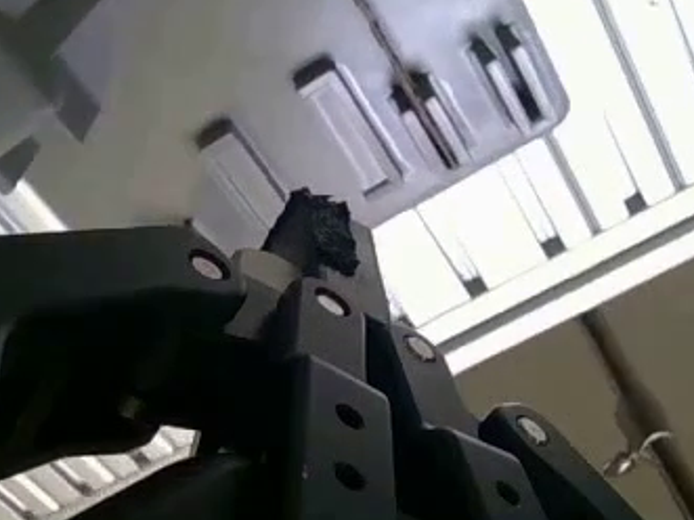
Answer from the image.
Between the spot at pixel (571, 489) and the spot at pixel (330, 441), the one closer to the camera is the spot at pixel (330, 441).
Seen from the camera, the spot at pixel (445, 275) lies at a depth of 387 mm.
In terms of distance to the camera, between the spot at pixel (529, 275) and the spot at pixel (298, 135) the larger belongs to the spot at pixel (529, 275).
The estimated distance from the spot at pixel (571, 489) to the spot at pixel (445, 275) is 283 mm.
The distance between the lens and the spot at pixel (386, 246) is 376 mm.
